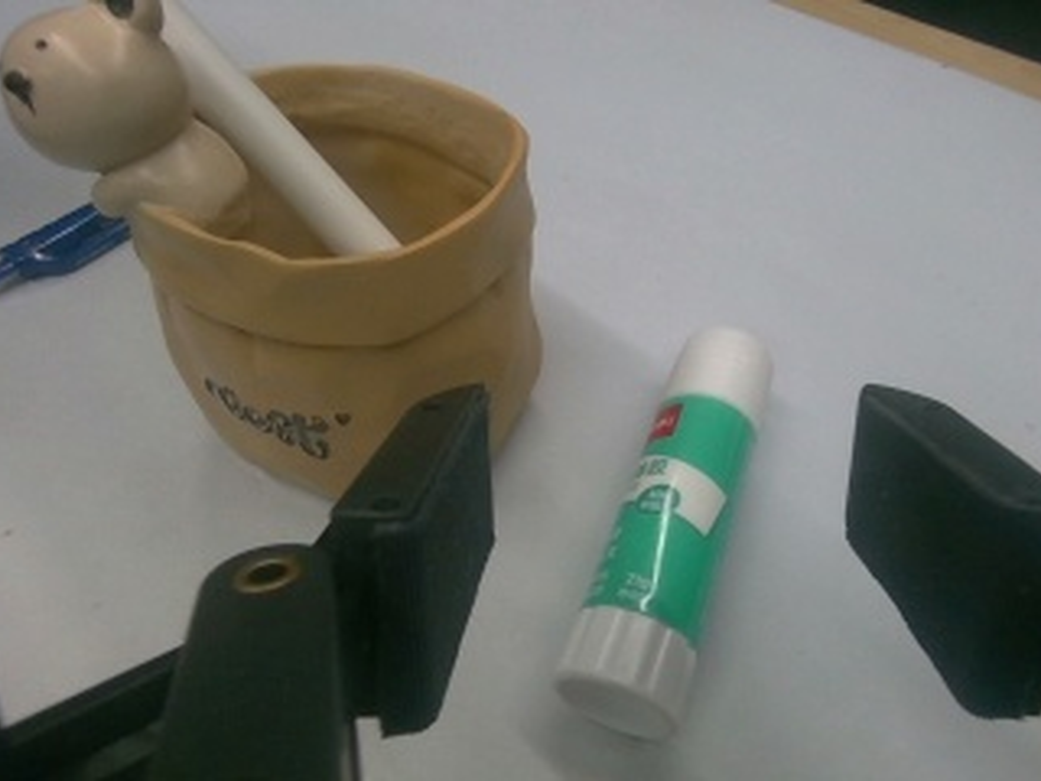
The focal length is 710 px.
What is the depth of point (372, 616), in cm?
6.9
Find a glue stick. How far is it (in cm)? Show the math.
Position in the image: (665, 528)
Endpoints: (620, 511), (722, 545)
Size in the image = √((722 - 620)² + (545 - 511)²) = 108 px
Real size ≈ 2.2 cm
Distance from the camera = focal length × real size / size in the image = 710 × 2.2 / 108 = 14.5 cm
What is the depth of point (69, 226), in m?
0.224
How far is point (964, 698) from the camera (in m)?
0.077
